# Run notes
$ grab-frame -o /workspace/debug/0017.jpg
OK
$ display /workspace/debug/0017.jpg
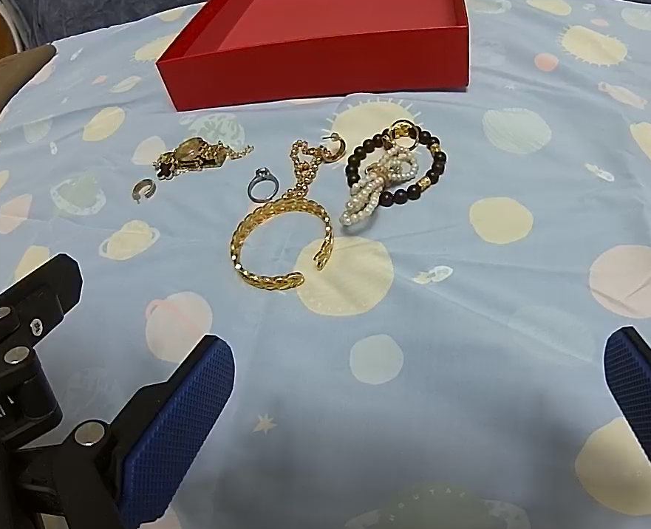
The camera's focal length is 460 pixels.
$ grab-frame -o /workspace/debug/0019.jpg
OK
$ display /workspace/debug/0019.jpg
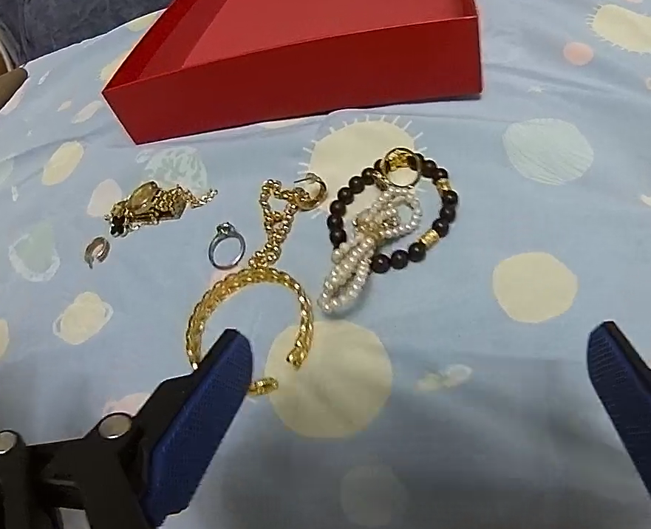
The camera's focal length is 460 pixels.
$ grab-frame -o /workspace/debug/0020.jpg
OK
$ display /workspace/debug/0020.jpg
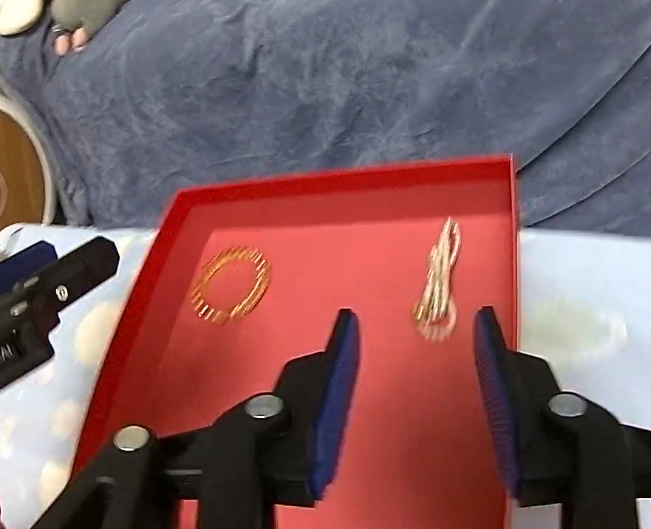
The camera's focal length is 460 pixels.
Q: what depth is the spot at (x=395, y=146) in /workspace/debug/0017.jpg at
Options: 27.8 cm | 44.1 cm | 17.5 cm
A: 27.8 cm
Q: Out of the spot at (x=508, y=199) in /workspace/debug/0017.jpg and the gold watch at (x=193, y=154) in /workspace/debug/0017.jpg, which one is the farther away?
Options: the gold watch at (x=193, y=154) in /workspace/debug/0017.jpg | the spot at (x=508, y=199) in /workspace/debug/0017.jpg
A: the gold watch at (x=193, y=154) in /workspace/debug/0017.jpg
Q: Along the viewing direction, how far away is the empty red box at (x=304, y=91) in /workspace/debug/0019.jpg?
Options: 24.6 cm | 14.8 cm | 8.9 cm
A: 24.6 cm
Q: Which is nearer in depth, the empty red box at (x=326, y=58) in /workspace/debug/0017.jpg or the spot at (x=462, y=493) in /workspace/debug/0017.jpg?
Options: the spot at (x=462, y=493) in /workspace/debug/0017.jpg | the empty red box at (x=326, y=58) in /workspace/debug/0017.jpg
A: the spot at (x=462, y=493) in /workspace/debug/0017.jpg
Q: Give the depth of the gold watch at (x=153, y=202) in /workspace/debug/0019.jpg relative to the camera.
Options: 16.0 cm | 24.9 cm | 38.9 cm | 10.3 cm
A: 24.9 cm
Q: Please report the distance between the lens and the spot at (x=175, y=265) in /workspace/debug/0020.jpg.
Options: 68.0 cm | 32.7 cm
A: 32.7 cm
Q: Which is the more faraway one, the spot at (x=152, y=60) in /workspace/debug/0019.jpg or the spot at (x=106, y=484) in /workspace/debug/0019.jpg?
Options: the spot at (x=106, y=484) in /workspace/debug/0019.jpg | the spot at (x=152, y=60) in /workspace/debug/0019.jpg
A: the spot at (x=152, y=60) in /workspace/debug/0019.jpg
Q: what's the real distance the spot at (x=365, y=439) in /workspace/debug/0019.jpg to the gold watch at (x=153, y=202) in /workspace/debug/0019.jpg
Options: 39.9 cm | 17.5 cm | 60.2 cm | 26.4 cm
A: 17.5 cm
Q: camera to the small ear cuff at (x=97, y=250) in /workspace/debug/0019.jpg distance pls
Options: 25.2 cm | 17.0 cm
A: 25.2 cm
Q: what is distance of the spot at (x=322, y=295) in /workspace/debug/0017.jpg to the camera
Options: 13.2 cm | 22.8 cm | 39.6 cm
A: 22.8 cm
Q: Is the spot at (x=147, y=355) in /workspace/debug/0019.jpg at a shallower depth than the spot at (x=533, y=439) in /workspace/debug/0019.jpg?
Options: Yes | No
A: No
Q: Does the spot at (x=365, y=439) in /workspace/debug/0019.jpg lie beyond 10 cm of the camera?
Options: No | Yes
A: Yes
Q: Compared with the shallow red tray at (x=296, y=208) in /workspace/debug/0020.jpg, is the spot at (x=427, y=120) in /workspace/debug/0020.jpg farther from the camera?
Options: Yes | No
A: Yes
